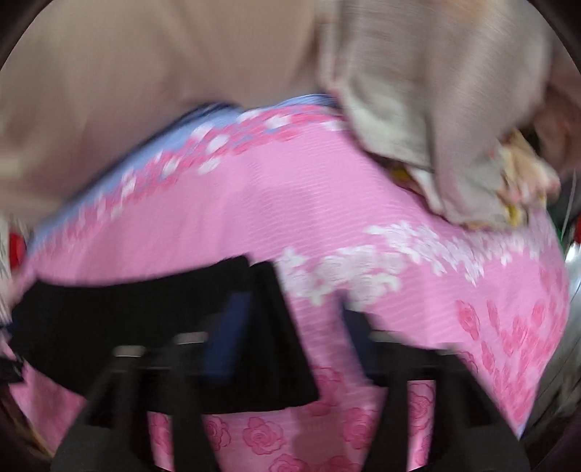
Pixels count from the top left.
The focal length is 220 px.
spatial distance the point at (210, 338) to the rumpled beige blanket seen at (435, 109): 243 mm
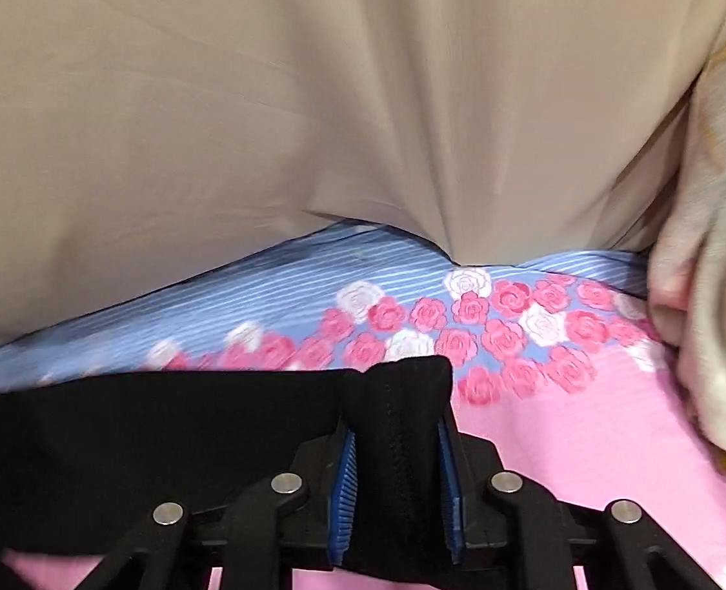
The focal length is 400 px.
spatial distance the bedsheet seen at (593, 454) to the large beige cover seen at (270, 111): 312 mm
